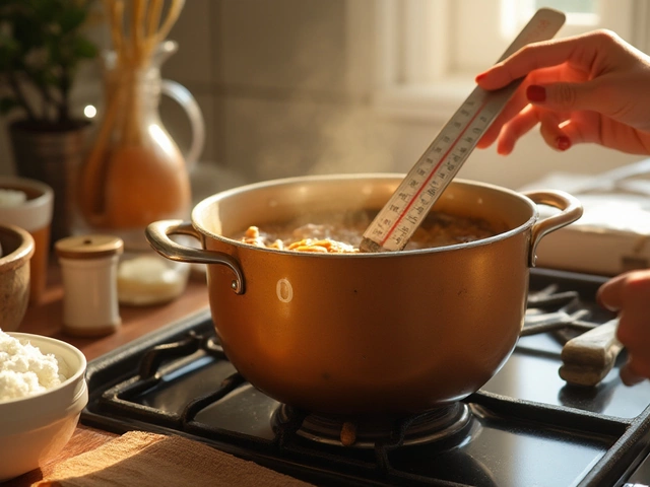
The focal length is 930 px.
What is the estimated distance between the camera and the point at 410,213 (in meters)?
0.78

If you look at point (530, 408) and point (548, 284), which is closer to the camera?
point (530, 408)

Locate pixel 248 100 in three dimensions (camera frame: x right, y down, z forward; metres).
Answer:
(-0.14, -0.26, 1.72)

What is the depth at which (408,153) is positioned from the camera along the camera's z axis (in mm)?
1571

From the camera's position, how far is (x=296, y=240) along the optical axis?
0.90 metres

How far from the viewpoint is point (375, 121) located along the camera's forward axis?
62.2 inches

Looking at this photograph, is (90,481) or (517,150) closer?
(90,481)

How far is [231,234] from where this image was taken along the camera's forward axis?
2.83 ft

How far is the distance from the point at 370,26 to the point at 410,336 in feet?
3.17

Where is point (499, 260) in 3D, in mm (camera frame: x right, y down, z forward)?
(130, 12, 690)

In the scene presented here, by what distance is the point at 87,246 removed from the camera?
103cm

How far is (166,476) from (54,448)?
0.09 meters

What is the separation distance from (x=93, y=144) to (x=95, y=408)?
0.51 m

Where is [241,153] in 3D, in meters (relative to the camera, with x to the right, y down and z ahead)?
(-0.16, -0.17, 1.76)

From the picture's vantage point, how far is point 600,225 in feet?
3.74

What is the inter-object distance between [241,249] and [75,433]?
0.23 meters

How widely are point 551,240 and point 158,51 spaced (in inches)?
23.0

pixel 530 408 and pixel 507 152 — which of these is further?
pixel 507 152

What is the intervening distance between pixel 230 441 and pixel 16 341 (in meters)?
0.18

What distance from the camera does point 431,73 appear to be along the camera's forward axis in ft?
5.32

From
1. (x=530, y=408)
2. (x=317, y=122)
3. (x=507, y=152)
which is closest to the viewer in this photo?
(x=530, y=408)

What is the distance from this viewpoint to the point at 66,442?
70 cm

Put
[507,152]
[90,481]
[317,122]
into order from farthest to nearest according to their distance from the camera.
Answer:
[317,122] → [507,152] → [90,481]
